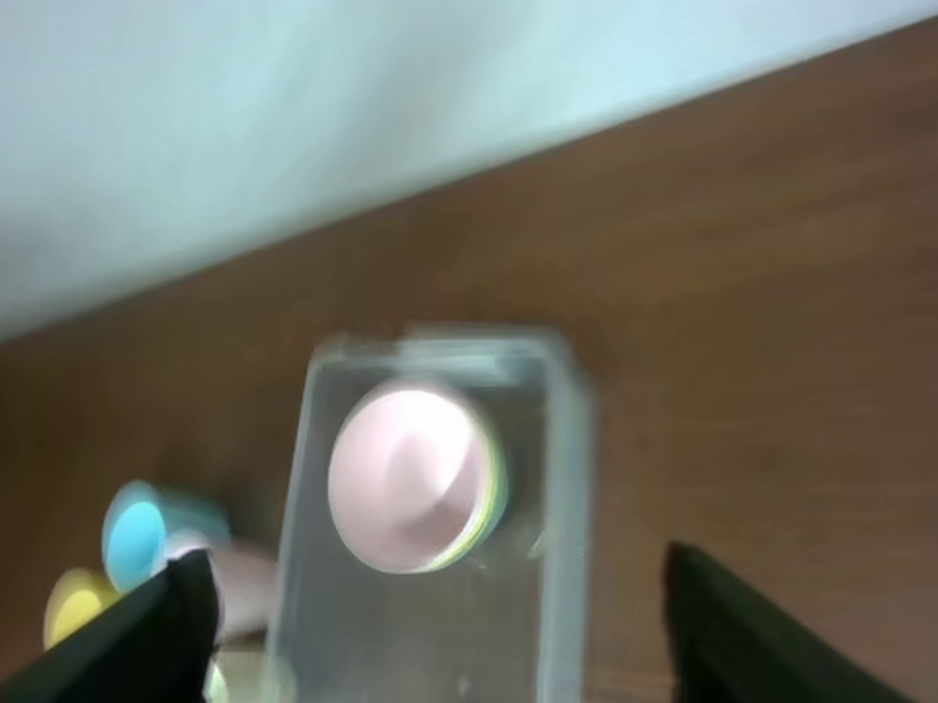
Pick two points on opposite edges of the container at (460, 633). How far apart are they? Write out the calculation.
Real span ≈ 20.3 cm
Edge pixels: (286, 509), (587, 524)
Span in pixels = √((587 - 286)² + (524 - 509)²) = 301 px
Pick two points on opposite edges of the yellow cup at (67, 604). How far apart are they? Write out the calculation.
Real span ≈ 6.7 cm
Edge pixels: (44, 622), (103, 577)
Span in pixels = √((103 - 44)² + (622 - 577)²) = 74 px
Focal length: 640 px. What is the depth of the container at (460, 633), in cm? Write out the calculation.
Distance = focal length × real span / span in pixels = 640 × 20.3 / 301 = 43.2 cm
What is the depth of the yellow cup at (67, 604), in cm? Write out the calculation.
Distance = focal length × real span / span in pixels = 640 × 6.7 / 74 = 57.9 cm
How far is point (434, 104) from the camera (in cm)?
46.8
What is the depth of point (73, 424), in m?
0.77
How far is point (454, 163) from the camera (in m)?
0.54
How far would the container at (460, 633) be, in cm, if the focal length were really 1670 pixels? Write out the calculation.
Distance = focal length × real span / span in pixels = 1670 × 20.3 / 301 = 112.6 cm
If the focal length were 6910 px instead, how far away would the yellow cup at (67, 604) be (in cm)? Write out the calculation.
Distance = focal length × real span / span in pixels = 6910 × 6.7 / 74 = 625.6 cm
